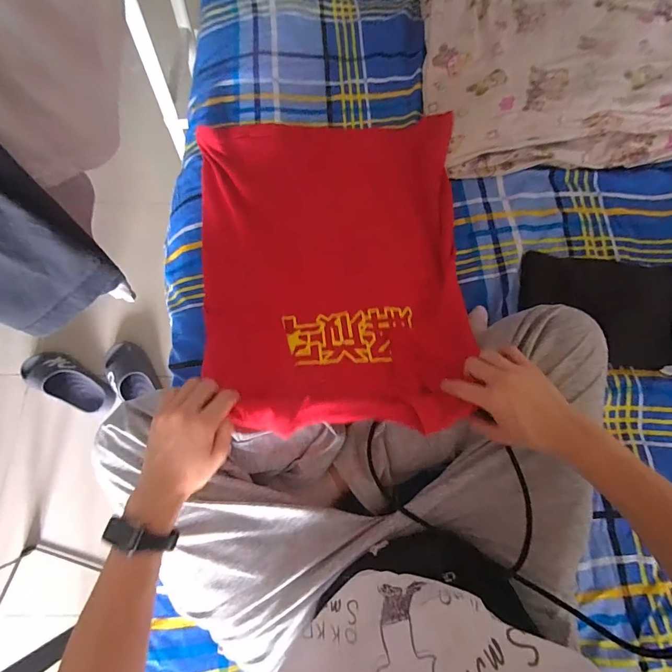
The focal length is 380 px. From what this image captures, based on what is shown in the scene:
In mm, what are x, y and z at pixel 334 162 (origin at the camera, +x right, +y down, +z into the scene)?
(-2, -321, 695)

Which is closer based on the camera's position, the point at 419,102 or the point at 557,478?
the point at 557,478

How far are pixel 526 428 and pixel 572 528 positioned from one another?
14.5 cm

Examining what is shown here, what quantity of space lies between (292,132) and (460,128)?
30.5 cm

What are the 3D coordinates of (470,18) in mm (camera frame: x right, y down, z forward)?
(259, -613, 725)

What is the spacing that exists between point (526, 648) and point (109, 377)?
1076 millimetres

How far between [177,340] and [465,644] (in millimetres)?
540

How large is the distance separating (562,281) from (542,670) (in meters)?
0.541

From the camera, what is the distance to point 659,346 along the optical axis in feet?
1.918

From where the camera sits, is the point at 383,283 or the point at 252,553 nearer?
the point at 252,553

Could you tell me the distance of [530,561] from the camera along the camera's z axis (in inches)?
16.96

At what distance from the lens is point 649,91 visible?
67.2cm

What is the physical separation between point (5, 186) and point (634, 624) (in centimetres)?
79.4

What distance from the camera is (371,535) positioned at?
457mm

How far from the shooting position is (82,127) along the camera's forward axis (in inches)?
14.43

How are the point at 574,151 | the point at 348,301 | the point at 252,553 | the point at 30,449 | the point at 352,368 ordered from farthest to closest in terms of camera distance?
the point at 30,449 > the point at 574,151 > the point at 348,301 > the point at 352,368 > the point at 252,553

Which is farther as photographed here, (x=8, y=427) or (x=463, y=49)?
(x=8, y=427)

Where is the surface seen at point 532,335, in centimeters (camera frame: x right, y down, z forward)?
(24.7, 0.0, 47.3)

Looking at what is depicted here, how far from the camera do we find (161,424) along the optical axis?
0.404 meters

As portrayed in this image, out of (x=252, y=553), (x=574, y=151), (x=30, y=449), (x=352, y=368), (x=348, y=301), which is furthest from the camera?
(x=30, y=449)

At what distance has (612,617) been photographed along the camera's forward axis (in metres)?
0.491

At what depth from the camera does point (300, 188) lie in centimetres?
67.0

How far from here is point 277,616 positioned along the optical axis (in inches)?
16.67
